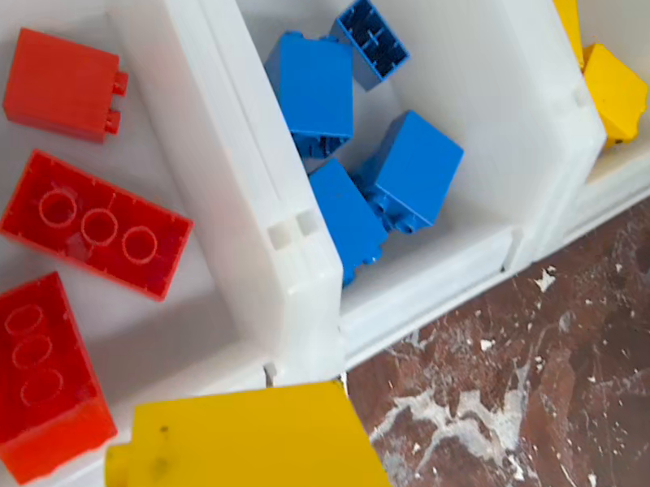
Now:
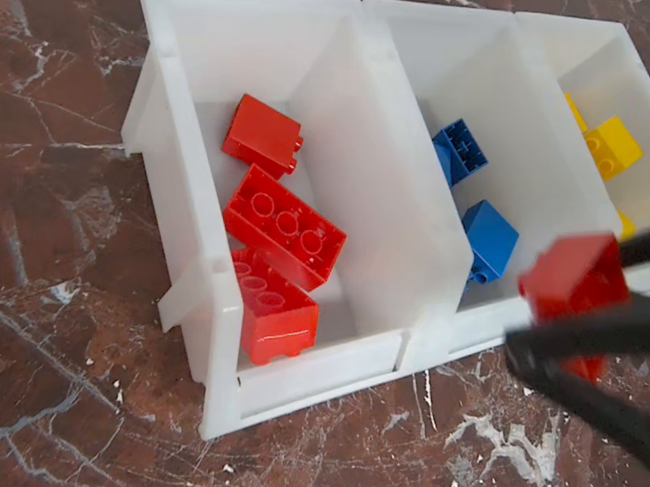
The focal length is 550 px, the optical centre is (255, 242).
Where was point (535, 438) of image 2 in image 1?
[493, 402]
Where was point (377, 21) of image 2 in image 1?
out of view
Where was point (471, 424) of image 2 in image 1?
[405, 407]
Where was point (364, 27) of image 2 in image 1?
out of view
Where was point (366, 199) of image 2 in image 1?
[201, 175]
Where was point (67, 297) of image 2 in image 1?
out of view
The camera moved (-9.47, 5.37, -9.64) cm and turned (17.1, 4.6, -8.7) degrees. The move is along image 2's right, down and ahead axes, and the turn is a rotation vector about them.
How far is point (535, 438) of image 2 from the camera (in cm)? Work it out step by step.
Match in image 1: (493, 402)
Lens distortion: small, but non-square pixels can throw off triangulation
Estimated depth ≈ 34.1 cm
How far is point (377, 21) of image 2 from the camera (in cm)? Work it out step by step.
Match in image 1: out of view, so can't triangulate
Estimated depth ≈ 29.1 cm
